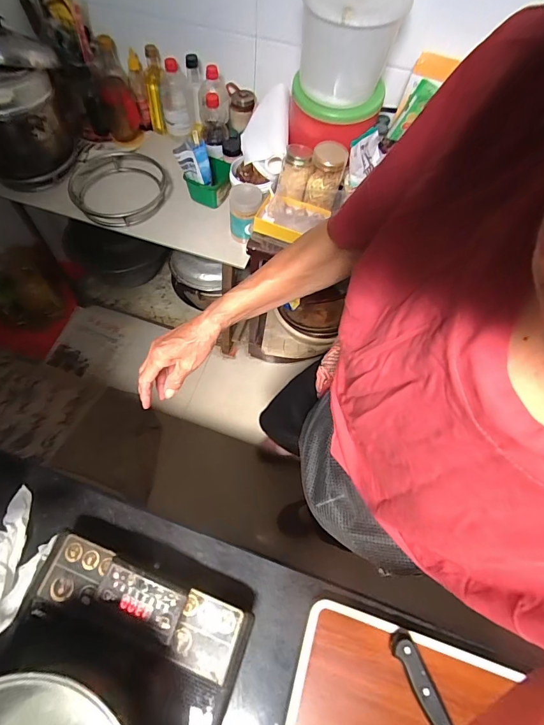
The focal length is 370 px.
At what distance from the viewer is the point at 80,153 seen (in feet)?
3.341

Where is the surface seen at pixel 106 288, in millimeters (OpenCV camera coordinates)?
(-669, -300, 1458)

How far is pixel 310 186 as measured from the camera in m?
0.876

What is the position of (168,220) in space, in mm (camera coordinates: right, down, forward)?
(-288, -396, 1003)

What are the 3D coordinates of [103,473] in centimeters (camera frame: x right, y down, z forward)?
(-57.6, 37.6, 126.7)

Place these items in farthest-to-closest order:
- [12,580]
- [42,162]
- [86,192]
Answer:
[86,192]
[42,162]
[12,580]

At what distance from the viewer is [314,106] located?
2.662ft

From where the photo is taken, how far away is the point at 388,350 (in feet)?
1.013

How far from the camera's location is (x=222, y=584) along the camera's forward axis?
552 millimetres

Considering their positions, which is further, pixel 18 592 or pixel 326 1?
pixel 326 1

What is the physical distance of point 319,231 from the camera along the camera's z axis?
439 millimetres

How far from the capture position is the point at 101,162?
1.029 metres

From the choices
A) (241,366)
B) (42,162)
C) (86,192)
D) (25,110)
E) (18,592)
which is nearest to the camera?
(18,592)

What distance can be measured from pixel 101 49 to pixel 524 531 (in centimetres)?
138.0

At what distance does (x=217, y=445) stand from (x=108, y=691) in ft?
3.385

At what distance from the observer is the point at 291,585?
0.557 meters

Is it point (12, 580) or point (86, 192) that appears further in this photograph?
point (86, 192)

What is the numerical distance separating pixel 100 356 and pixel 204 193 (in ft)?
2.635

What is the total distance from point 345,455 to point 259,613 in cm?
26.4

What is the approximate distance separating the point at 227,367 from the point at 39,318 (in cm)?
78.6

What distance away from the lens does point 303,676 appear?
49.3 cm

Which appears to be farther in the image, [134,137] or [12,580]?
[134,137]

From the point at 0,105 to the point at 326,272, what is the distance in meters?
0.871
